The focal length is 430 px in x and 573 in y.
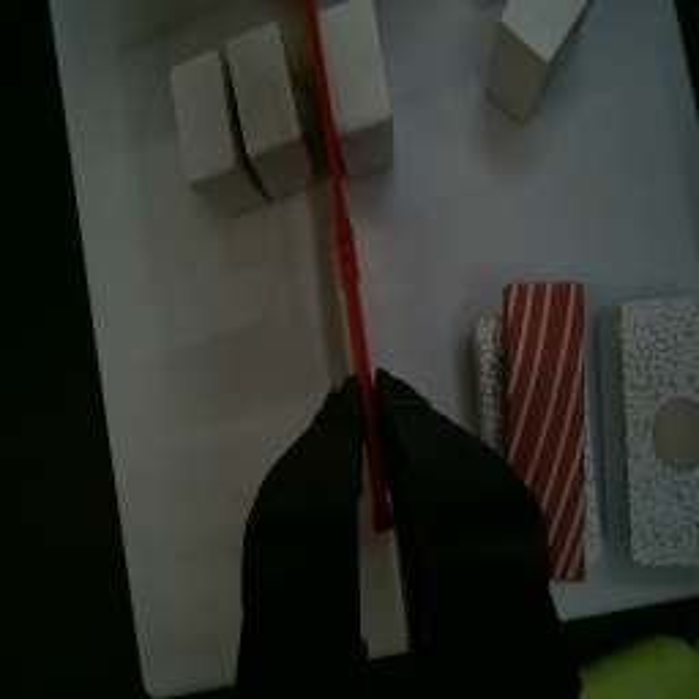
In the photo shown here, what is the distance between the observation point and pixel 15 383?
207 millimetres

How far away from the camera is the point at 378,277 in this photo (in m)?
0.181

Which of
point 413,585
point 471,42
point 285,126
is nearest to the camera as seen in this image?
point 413,585

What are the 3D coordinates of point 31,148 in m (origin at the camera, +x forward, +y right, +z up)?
(0.212, -0.160, 0.074)

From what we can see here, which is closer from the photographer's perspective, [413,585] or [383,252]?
[413,585]

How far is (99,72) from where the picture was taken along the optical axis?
0.208 m

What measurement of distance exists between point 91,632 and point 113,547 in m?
0.031

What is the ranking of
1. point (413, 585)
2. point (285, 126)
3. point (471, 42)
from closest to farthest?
point (413, 585) < point (285, 126) < point (471, 42)

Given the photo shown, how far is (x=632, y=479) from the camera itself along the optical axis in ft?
0.474

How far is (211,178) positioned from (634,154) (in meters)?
0.163

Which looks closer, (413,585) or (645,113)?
(413,585)

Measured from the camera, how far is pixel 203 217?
0.194m

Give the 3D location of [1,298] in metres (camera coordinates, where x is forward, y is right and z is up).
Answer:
(0.210, -0.174, 0.018)

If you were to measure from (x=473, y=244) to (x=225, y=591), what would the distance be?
0.497 feet

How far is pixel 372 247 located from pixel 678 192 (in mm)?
120

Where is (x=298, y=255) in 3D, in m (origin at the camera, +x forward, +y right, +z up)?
(0.187, -0.023, 0.030)

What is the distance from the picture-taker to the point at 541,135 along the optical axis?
173 millimetres

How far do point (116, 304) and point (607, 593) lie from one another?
0.228 m

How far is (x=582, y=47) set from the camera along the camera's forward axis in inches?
6.79

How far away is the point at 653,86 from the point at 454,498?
167 mm

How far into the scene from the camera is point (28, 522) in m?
0.202

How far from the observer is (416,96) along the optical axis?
0.182 meters

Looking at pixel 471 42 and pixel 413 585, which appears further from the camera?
pixel 471 42
